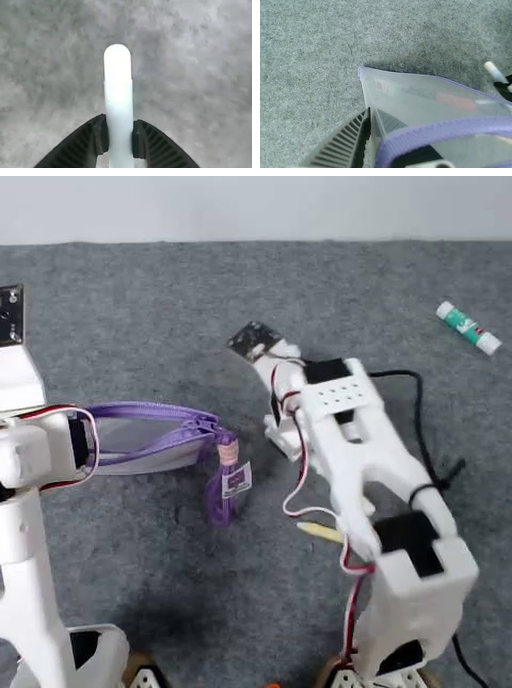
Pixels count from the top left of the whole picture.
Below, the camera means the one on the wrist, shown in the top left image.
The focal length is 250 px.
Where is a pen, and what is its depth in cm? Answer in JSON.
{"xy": [117, 85], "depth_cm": 11.4}
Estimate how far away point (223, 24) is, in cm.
14.1
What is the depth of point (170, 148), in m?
0.10
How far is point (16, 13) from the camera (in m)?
0.13
